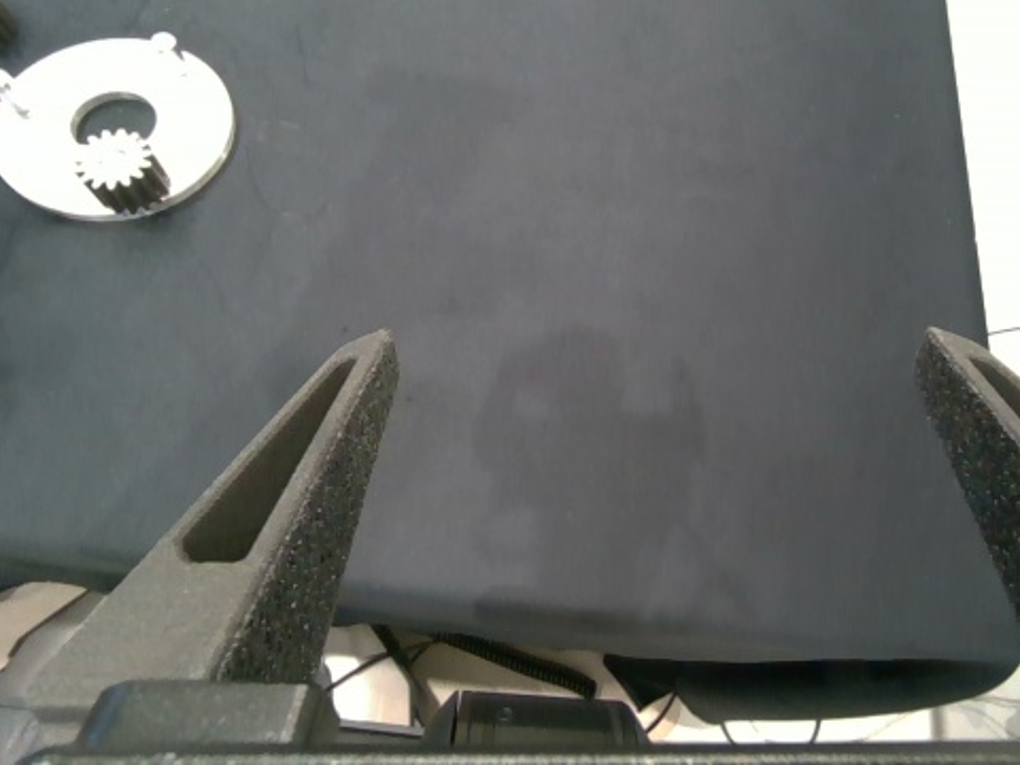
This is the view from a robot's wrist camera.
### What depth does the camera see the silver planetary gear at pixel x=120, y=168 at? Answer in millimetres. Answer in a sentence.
The camera sees the silver planetary gear at pixel x=120, y=168 at a depth of 387 millimetres.

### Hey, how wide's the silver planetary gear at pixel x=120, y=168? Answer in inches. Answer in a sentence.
The silver planetary gear at pixel x=120, y=168 measures 1.5 inches across.

